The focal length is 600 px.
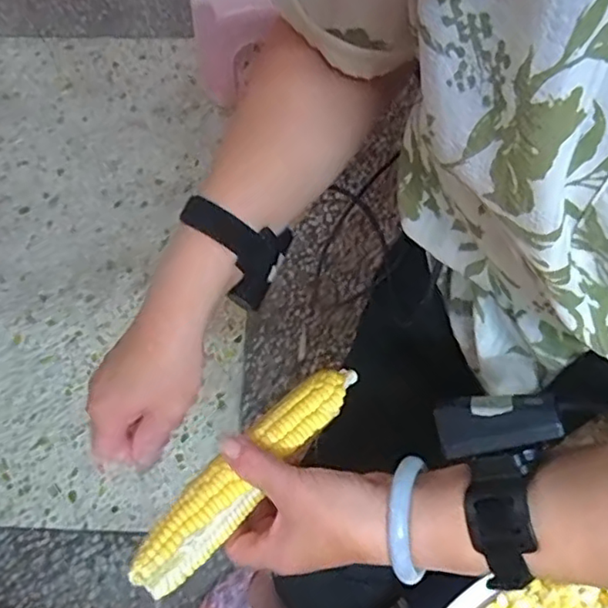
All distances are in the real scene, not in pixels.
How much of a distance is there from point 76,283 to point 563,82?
1129 millimetres

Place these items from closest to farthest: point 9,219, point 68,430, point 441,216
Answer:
point 441,216
point 68,430
point 9,219

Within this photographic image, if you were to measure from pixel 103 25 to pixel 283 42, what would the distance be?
1254mm

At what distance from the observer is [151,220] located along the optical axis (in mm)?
1224

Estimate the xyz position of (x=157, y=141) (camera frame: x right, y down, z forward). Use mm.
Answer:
(-314, -349, 1288)

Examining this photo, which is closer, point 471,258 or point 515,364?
point 471,258

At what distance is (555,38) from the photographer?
0.195m

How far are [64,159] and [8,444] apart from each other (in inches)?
23.35

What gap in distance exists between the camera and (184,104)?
130.5 cm

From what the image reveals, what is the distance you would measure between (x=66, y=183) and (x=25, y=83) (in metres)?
0.317

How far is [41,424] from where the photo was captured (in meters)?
1.122

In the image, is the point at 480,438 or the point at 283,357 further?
the point at 283,357

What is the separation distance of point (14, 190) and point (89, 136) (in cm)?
19.2

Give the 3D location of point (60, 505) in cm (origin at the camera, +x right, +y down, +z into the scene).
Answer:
(-42.9, 35.6, 107.7)

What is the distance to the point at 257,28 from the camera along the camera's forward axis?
3.854 feet

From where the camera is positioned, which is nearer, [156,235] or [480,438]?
[480,438]

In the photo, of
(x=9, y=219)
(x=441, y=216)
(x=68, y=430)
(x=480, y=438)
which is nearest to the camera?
(x=480, y=438)

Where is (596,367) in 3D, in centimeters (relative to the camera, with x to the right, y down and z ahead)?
(17.1, 3.7, 35.0)

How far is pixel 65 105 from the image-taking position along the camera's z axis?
4.378 ft

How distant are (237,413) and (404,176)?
2.605 feet

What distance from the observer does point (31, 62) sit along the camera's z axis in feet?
4.594

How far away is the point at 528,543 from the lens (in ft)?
1.040

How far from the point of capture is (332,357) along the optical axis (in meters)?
1.122
